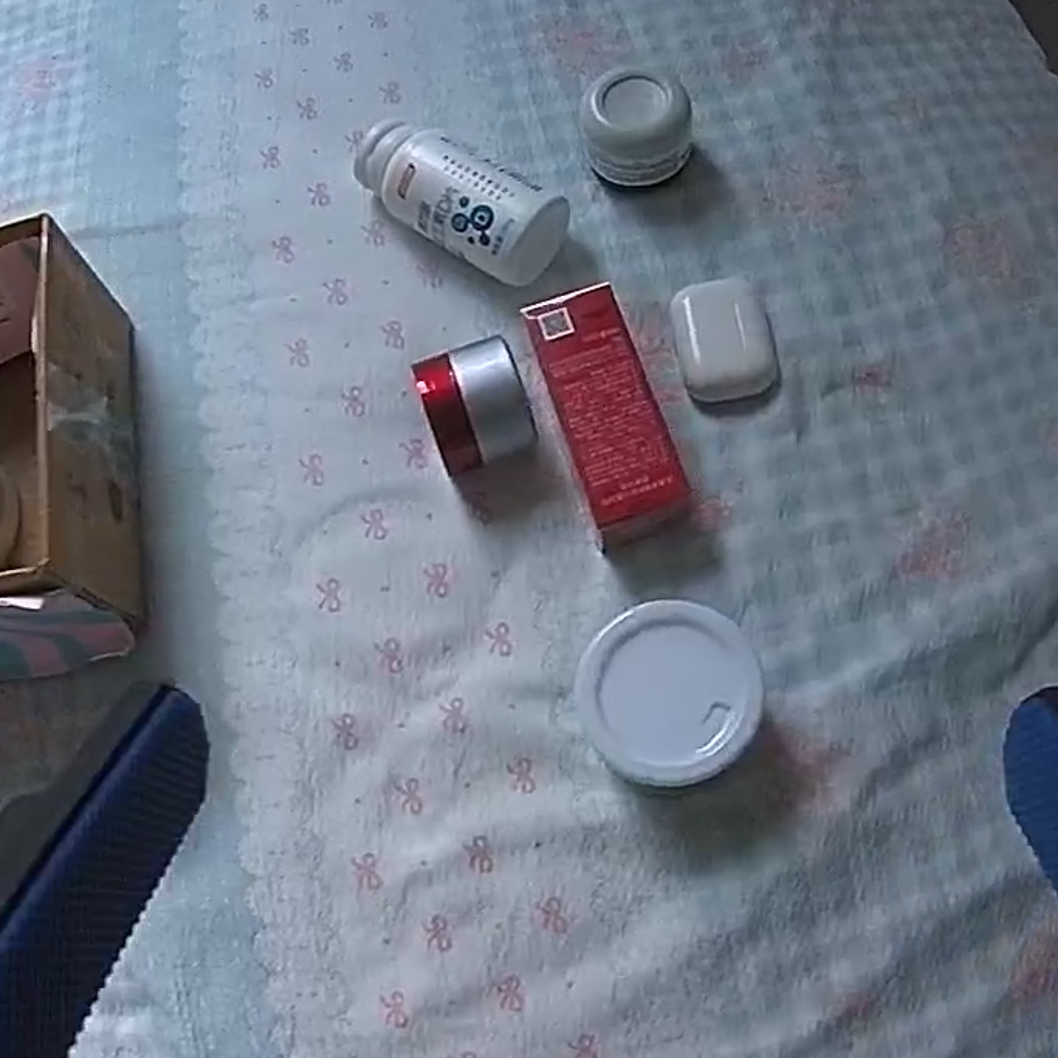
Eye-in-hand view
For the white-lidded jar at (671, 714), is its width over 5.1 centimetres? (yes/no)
yes

